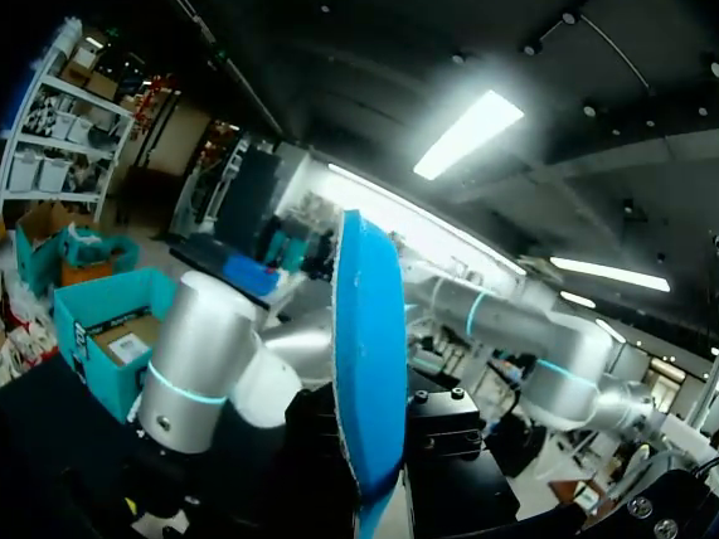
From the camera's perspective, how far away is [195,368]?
0.207m

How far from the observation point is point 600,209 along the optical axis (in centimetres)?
210.7

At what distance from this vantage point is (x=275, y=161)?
5.915 feet

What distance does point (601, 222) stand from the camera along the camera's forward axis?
7.278 feet

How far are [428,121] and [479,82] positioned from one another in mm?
1034

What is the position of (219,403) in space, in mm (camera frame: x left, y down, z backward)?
(148, 137, -224)

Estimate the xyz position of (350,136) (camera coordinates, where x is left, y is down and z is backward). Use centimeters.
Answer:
(19.3, -237.6, -435.8)

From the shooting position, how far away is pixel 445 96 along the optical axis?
223.1cm

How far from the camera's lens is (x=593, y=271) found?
2.981 meters

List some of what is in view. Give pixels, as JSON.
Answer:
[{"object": "insole", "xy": [368, 341]}]

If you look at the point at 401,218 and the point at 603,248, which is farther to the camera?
the point at 401,218

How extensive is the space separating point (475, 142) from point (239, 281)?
1.911 metres

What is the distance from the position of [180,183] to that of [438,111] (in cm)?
391.2

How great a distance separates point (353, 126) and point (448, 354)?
3862 mm

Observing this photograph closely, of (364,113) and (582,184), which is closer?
(582,184)

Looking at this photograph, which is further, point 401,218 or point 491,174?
point 401,218

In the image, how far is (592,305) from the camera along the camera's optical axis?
13.910 feet

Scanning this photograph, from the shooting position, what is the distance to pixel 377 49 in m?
2.017
